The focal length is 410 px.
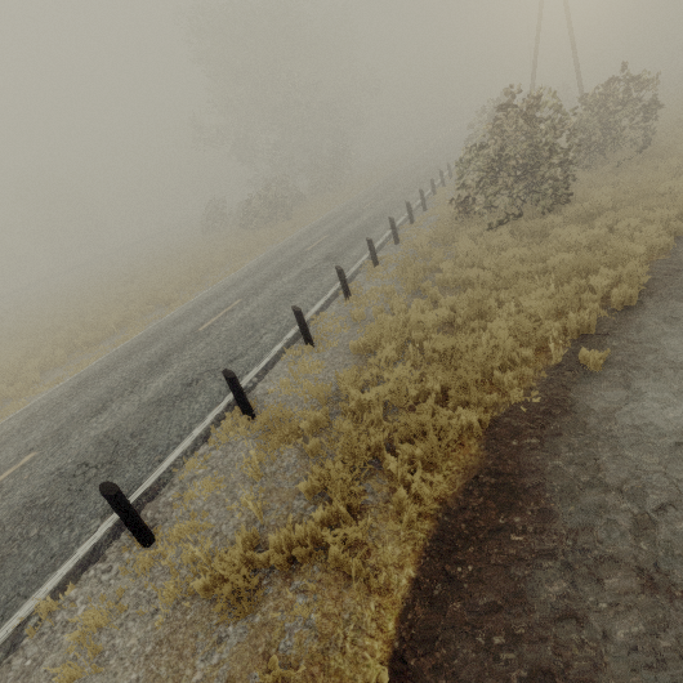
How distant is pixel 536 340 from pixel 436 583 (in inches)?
189

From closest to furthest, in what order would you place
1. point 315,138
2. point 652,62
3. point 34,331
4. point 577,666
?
point 577,666 < point 34,331 < point 315,138 < point 652,62

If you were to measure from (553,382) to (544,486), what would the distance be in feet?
6.76

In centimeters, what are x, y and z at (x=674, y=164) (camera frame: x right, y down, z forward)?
(1019, -541, 1254)

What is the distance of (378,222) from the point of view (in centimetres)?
1935

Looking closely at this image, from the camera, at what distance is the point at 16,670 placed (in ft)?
14.4

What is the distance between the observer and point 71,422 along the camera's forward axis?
30.2 ft

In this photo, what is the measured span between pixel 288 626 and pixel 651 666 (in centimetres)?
303

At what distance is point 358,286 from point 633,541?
9.54 m

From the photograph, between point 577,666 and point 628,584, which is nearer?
point 577,666

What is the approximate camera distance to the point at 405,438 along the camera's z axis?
588cm

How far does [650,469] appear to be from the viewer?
4516mm

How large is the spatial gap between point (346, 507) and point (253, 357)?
17.6ft

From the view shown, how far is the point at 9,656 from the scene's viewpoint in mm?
4543

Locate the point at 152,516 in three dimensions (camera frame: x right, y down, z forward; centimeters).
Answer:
(-272, 252, 595)

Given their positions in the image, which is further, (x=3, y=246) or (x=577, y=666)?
(x=3, y=246)

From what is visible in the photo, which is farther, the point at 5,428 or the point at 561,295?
the point at 5,428

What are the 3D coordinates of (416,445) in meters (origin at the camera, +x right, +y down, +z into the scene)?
(0.95, 1.31, 5.15)

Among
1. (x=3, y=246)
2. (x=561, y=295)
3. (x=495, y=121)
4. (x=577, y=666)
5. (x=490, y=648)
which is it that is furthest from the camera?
(x=3, y=246)

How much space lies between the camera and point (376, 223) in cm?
1916

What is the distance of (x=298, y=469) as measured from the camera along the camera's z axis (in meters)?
5.91
